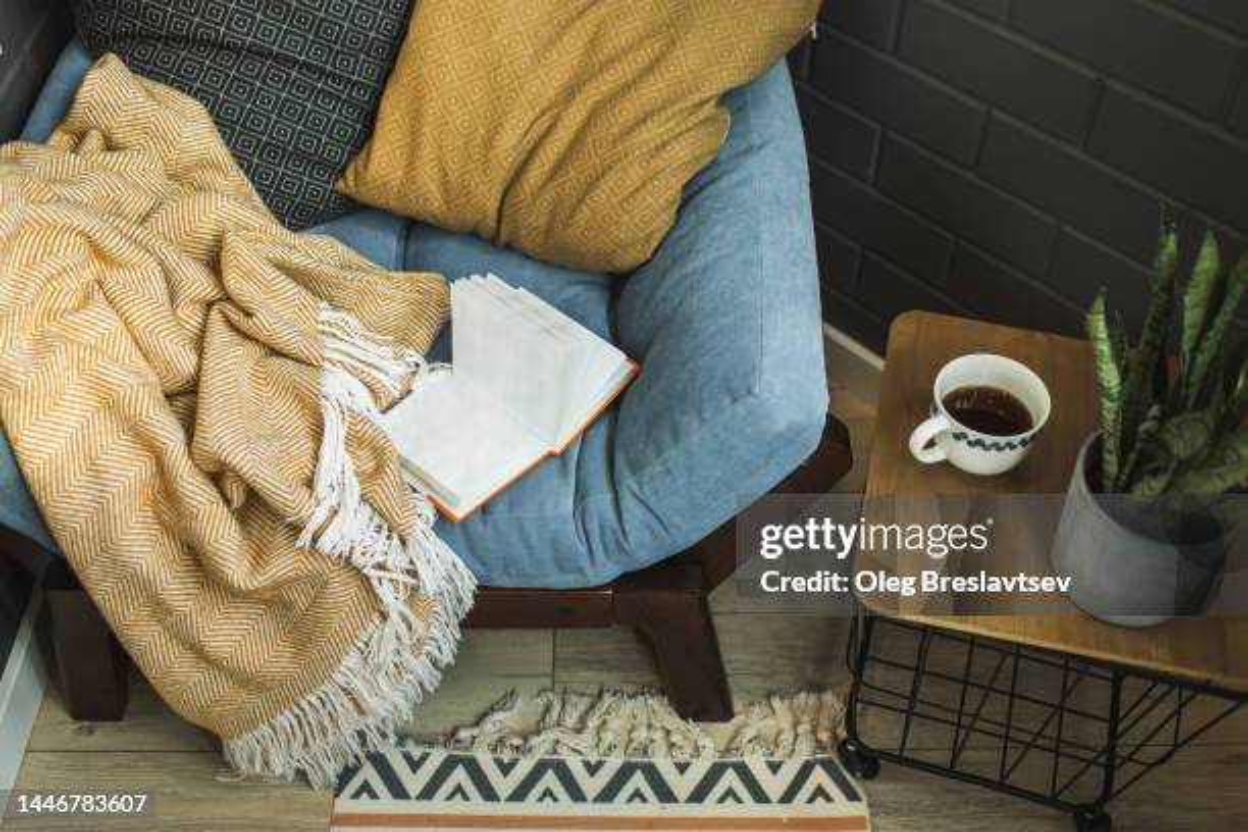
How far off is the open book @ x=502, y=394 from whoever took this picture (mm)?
1897 mm
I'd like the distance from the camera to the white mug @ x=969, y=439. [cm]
172.9 cm
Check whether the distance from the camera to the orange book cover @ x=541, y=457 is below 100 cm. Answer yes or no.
no
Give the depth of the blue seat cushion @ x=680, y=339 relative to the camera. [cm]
181.1 cm
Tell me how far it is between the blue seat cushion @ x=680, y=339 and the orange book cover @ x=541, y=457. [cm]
16.6 cm
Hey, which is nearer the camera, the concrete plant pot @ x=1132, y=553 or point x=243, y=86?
the concrete plant pot @ x=1132, y=553
